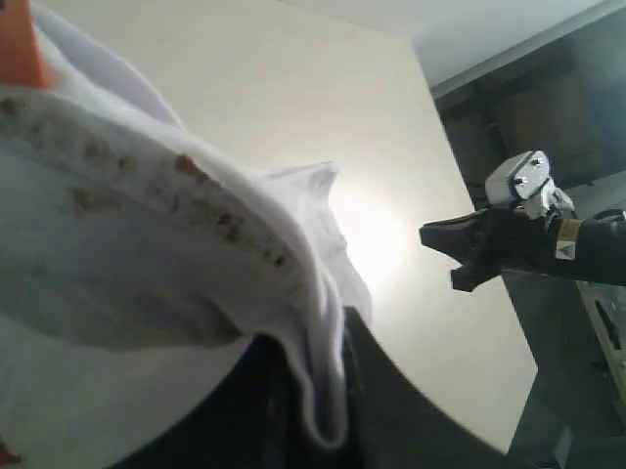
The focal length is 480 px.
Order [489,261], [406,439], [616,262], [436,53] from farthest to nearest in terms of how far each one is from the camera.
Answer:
[436,53]
[489,261]
[616,262]
[406,439]

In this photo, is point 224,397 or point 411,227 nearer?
point 224,397

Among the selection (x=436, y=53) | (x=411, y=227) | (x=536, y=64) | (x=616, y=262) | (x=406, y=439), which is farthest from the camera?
(x=536, y=64)

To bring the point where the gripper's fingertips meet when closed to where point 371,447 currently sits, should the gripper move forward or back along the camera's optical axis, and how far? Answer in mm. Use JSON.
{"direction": "back", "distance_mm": 57}

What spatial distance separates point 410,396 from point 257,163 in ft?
1.40

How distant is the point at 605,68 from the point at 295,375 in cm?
329.0

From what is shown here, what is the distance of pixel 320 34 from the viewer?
0.70 metres

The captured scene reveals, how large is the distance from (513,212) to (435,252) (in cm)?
31.2

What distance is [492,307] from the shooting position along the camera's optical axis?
856 mm

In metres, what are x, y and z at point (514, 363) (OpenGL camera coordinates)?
(0.352, -0.262, -0.843)

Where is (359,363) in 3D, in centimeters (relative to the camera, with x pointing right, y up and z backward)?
(0.9, -2.7, -8.7)

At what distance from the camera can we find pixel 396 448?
0.06 m

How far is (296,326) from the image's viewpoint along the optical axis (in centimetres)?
10.2

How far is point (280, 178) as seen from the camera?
50.7 cm

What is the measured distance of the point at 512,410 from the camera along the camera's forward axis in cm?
76.6

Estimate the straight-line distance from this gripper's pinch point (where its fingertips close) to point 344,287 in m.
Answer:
0.41

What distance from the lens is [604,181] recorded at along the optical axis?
3028mm

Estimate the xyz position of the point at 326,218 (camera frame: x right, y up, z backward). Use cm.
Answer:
(1.7, -0.6, -54.4)

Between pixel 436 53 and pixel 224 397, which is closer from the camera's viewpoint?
pixel 224 397

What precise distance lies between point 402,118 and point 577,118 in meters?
2.60

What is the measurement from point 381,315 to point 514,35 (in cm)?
91.6

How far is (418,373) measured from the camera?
584 mm

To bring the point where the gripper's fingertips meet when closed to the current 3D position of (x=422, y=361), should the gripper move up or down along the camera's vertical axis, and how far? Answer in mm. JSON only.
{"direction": "down", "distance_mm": 153}

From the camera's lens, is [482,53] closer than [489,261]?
No

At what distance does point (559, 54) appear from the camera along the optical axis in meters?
2.89

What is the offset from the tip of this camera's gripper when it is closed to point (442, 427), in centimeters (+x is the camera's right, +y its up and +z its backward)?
(1.7, 0.1, 5.1)

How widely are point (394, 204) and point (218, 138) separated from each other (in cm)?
32.4
